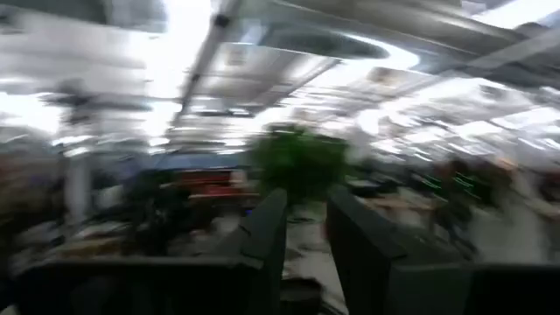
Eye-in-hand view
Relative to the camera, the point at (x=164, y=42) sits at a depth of two hundred ninety centimetres.
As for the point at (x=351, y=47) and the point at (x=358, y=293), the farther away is the point at (x=351, y=47).
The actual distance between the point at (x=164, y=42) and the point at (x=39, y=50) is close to one hundred thirty-two centimetres.
